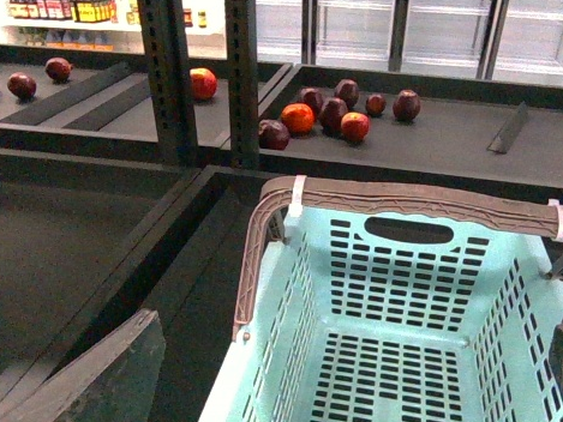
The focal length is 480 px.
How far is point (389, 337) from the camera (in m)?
0.643
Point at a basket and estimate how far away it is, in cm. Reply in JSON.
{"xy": [387, 379], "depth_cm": 58.8}
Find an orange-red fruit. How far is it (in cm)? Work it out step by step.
Location: (299, 116)
Opposite edges: (281, 118), (315, 118)
Apparent size = 315 − 281 = 34 px
True size ≈ 8.7 cm
Distance = focal length × true size ÷ apparent size = 480 × 8.7 ÷ 34 = 122.8 cm
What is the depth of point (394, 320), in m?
0.645
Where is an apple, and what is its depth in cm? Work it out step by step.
Location: (333, 110)
Opposite edges: (325, 131), (339, 99)
Apparent size = √((339 − 325)² + (131 − 99)²) = 35 px
True size ≈ 9.1 cm
Distance = focal length × true size ÷ apparent size = 480 × 9.1 ÷ 35 = 124.8 cm
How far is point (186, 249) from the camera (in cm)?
79.5
